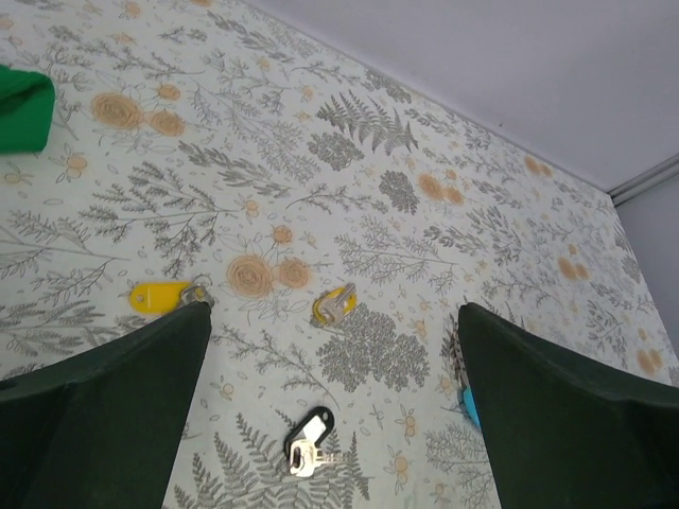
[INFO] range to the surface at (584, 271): 638 mm
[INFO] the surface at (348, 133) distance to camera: 493 mm
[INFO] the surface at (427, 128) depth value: 588 mm
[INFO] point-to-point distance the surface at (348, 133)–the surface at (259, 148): 130 mm
